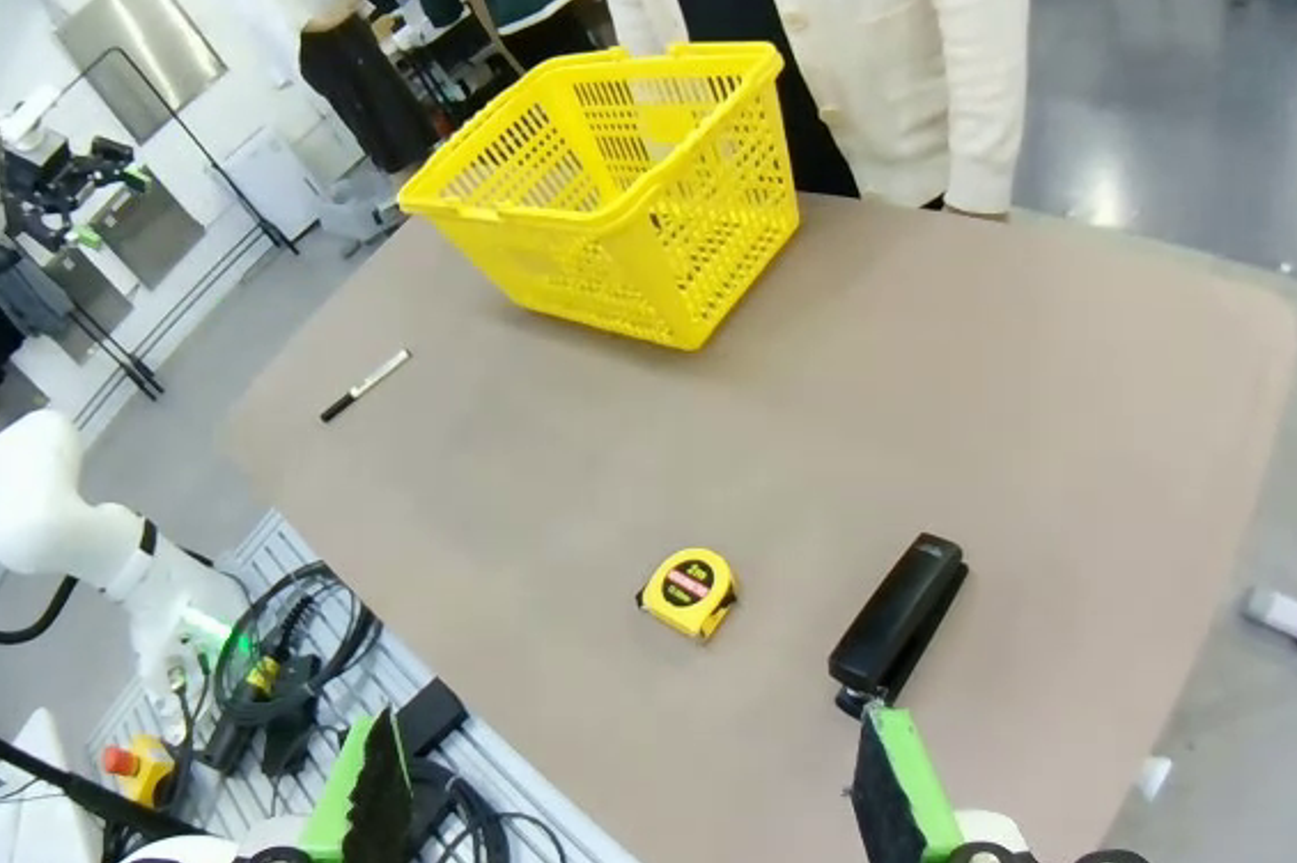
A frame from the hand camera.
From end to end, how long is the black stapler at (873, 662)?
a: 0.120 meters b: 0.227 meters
a
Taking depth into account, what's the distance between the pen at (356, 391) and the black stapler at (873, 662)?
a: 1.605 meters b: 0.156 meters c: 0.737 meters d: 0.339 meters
c
